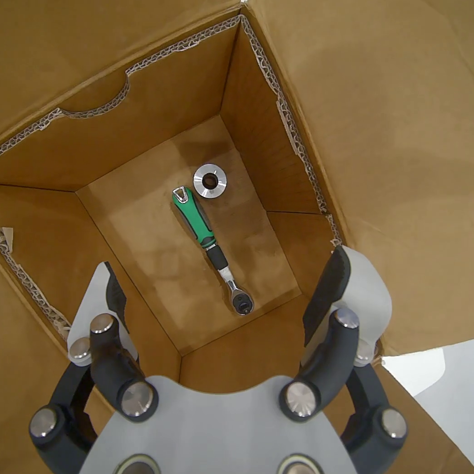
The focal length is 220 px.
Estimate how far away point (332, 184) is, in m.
0.16
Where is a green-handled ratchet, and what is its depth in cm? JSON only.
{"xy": [196, 219], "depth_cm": 29.0}
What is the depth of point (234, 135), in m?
0.28
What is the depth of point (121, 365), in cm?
7.2
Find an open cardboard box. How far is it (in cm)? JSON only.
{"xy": [149, 122], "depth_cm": 22.0}
